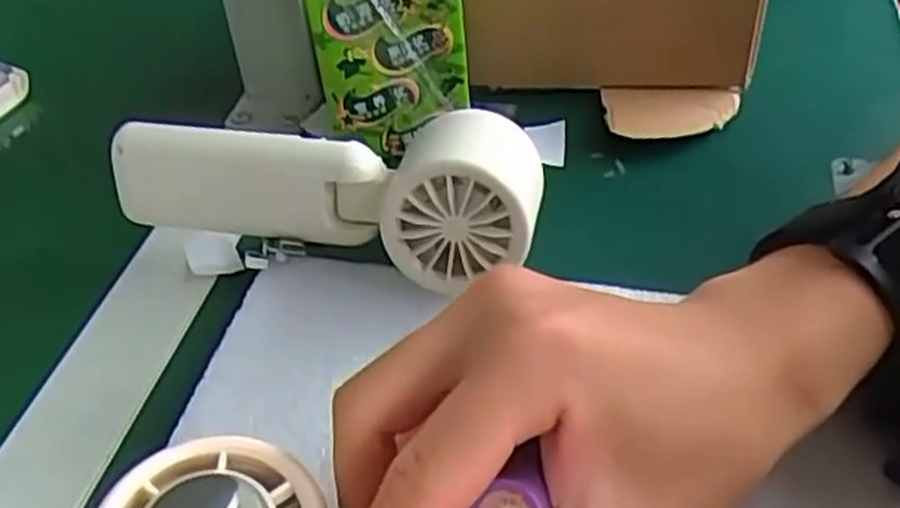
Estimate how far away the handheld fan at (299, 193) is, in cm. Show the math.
Edge pixels: (120, 209), (543, 193)
Actual size ≈ 16.7 cm
Size in pixels = √((543 - 120)² + (209 - 193)²) = 423 px
Focal length ≈ 860 px
Depth = focal length · actual size / size in pixels = 860 · 16.7 / 423 = 34.0 cm
